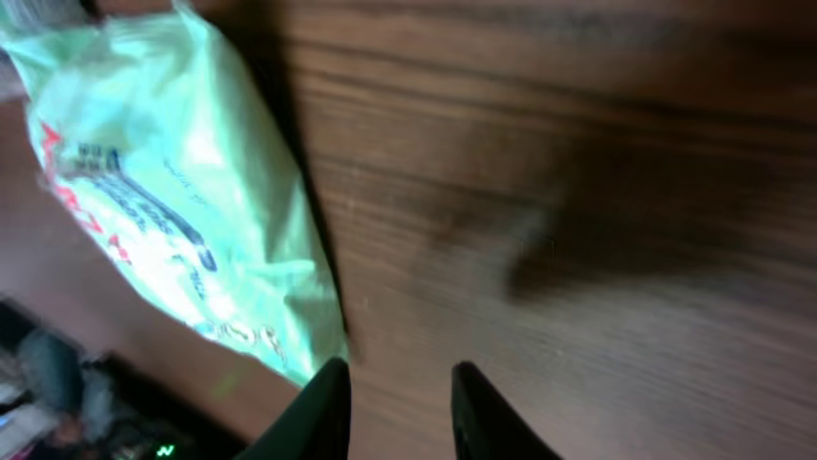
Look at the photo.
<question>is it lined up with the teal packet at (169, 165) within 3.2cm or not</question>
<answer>No</answer>
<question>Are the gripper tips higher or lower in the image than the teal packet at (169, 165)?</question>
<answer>Lower</answer>
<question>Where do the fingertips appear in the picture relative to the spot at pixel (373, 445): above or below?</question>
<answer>Above</answer>
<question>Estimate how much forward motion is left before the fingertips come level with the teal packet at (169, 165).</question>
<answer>About 1.8cm</answer>
